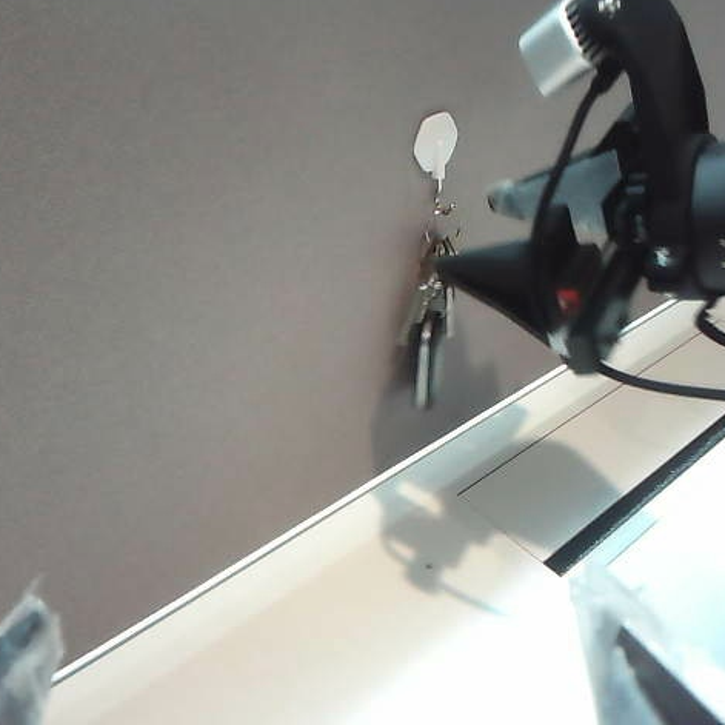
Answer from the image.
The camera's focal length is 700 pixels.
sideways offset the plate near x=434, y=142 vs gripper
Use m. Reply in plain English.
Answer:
With respect to the gripper tips, the lateral displacement of the plate is 0.034 meters right.
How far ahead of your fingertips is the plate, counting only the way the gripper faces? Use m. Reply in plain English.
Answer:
Projected onto the approach axis, the distance from the fingertips to the plate comes to 0.323 meters.
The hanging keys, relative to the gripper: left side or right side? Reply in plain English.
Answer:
From the hand's current position, the hanging keys are to the right.
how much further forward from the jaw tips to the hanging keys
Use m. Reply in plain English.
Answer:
Depth-wise, along the approach, the hanging keys lie in front of the fingers by 0.332 meters.
